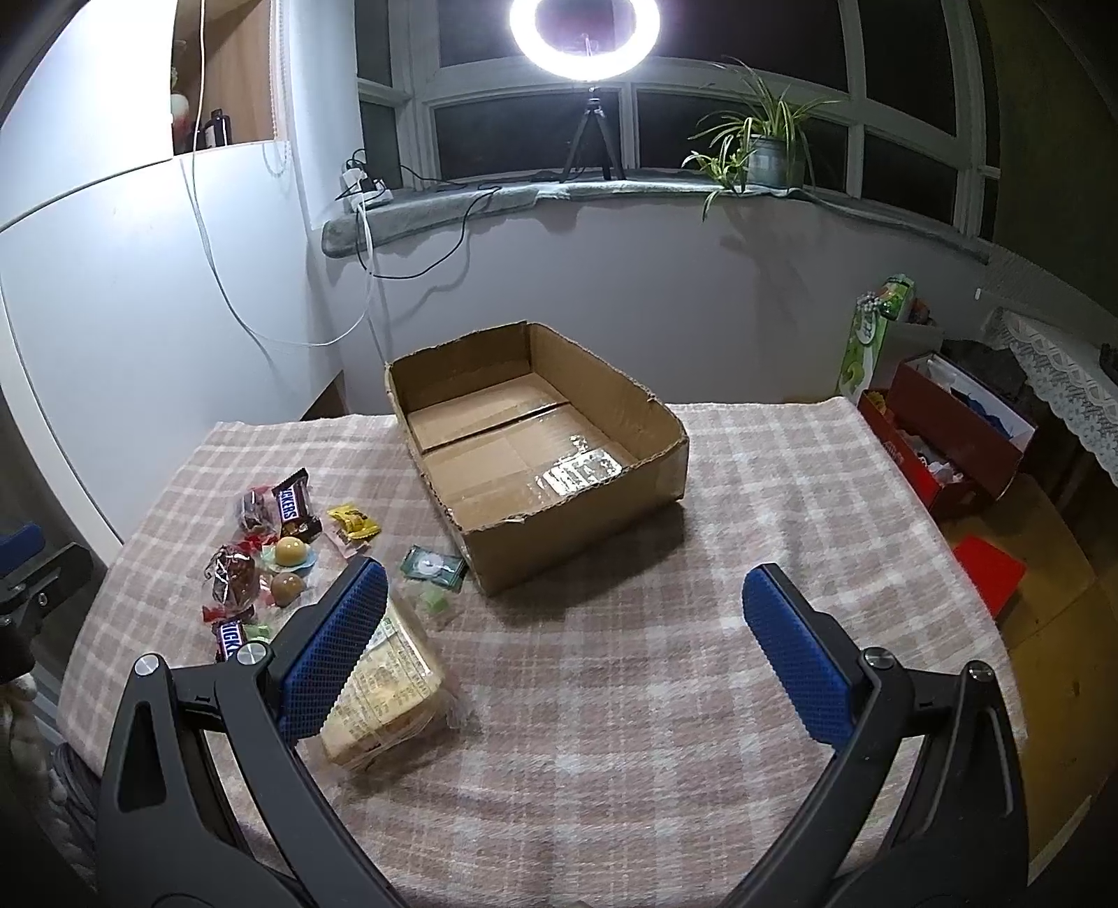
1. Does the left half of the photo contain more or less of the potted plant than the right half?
less
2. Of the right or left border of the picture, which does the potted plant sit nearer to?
right
